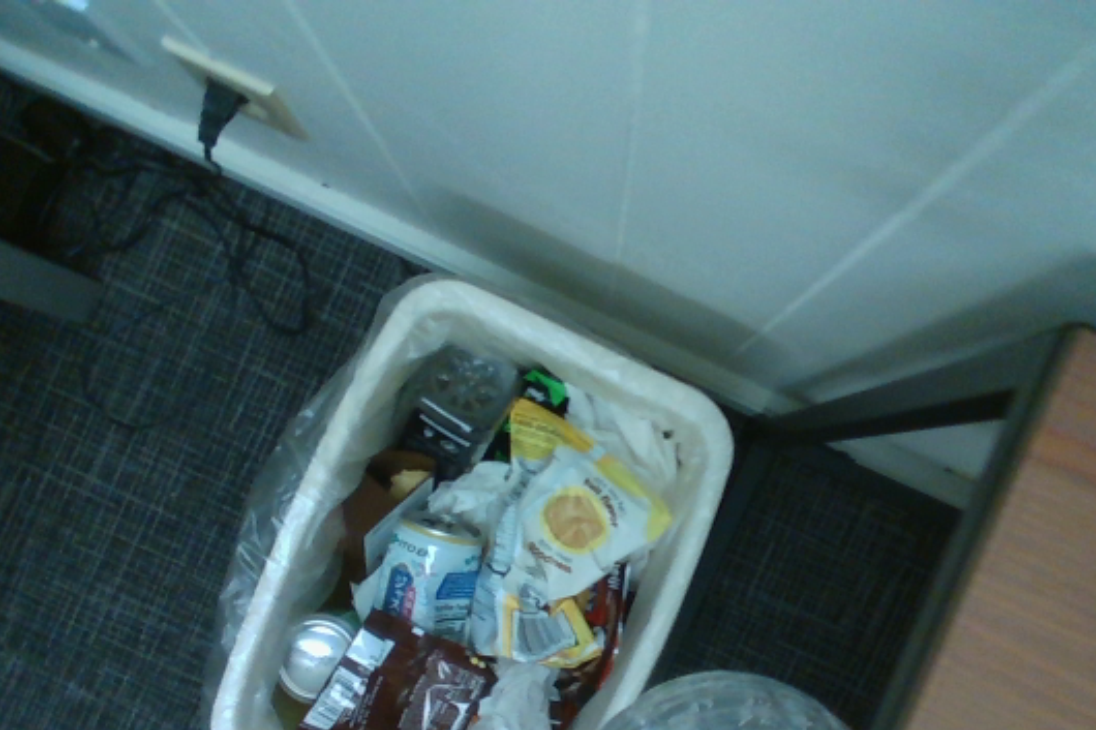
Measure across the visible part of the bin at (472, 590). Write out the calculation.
Real size: about 23.1 cm
Edge pixels: (290, 506), (650, 672)
Apparent size = sqrt((650 - 290)^2 + (672 - 506)^2) = 396 px
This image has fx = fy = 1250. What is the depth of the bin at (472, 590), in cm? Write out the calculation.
Distance from the camera = focal length * real size / apparent size = 1250 * 23.1 / 396 = 72.9 cm
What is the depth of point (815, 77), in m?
0.344
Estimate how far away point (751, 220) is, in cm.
51.7
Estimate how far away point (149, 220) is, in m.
1.060
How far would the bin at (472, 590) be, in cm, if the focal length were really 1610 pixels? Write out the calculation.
Distance from the camera = focal length * real size / apparent size = 1610 * 23.1 / 396 = 93.9 cm
